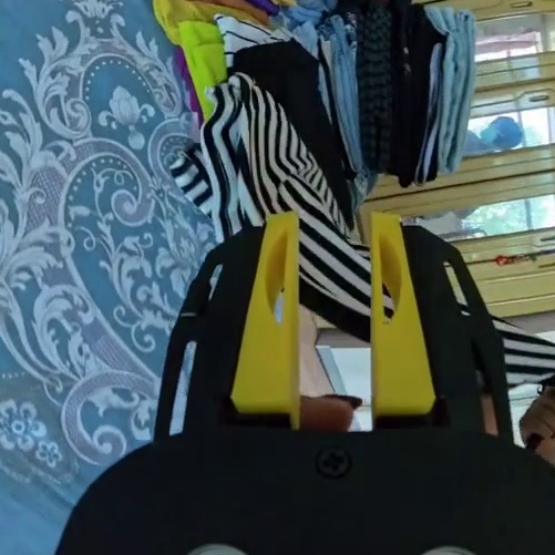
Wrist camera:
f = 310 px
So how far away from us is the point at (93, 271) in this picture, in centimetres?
38.2 cm
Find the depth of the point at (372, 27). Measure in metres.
0.846 m
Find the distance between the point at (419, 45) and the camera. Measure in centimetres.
80.6 cm
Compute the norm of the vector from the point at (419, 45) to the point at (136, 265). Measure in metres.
1.102 m
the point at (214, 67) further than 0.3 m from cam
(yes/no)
yes
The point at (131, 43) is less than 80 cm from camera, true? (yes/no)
yes
